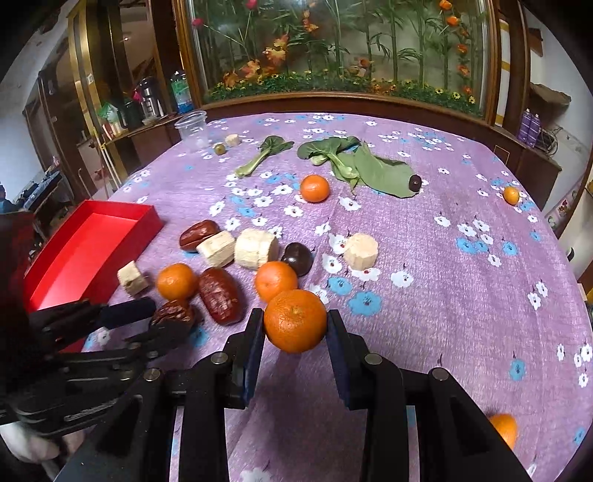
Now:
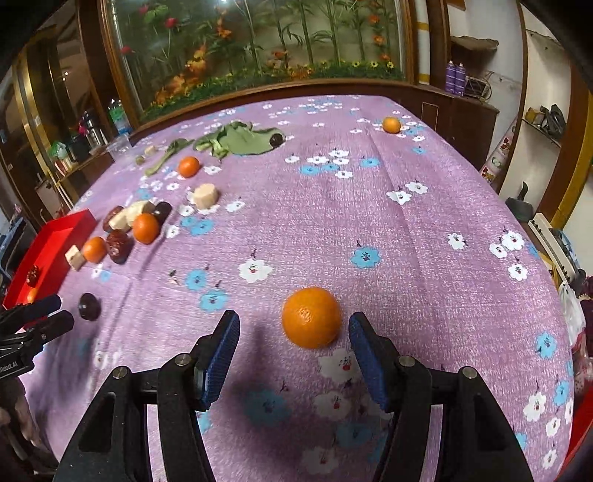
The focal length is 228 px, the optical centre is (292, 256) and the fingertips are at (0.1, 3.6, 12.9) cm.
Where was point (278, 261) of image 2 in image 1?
[461, 372]
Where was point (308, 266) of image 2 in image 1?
[485, 379]
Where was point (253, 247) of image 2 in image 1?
[439, 351]
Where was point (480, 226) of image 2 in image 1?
[572, 336]
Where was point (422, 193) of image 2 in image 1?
[545, 297]
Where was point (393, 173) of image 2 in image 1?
[526, 268]
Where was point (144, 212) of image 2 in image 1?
[272, 253]
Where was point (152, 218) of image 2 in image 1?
[291, 273]
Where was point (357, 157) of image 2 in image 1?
[498, 237]
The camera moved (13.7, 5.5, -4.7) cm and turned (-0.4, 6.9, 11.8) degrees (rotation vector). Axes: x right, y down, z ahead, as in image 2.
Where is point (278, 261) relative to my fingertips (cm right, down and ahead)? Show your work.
Match in image 1: (461, 372)
Lens distortion: too large to triangulate
Depth by eye ≈ 17.9 cm
Right of the camera = (x - centre x) · depth / focal length = (278 - 292) · 17.9 / 228 = -1.1 cm
Down from the camera = (y - centre y) · depth / focal length = (261 - 256) · 17.9 / 228 = 0.4 cm
From the fingertips = (right, down, depth) - fingertips = (-1.1, 0.4, 17.9) - (0.1, 3.6, 12.9) = (-1.2, -3.2, 5.0) cm
Between the fingers? no
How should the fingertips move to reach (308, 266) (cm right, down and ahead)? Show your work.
Match in image 1: (485, 379)
Lens distortion: too large to triangulate
Depth by eye ≈ 17.2 cm
Right of the camera = (x - centre x) · depth / focal length = (308 - 292) · 17.2 / 228 = 1.2 cm
Down from the camera = (y - centre y) · depth / focal length = (266 - 256) · 17.2 / 228 = 0.8 cm
From the fingertips = (right, down, depth) - fingertips = (1.2, 0.8, 17.2) - (0.1, 3.6, 12.9) = (1.1, -2.8, 4.3) cm
Between the fingers? no
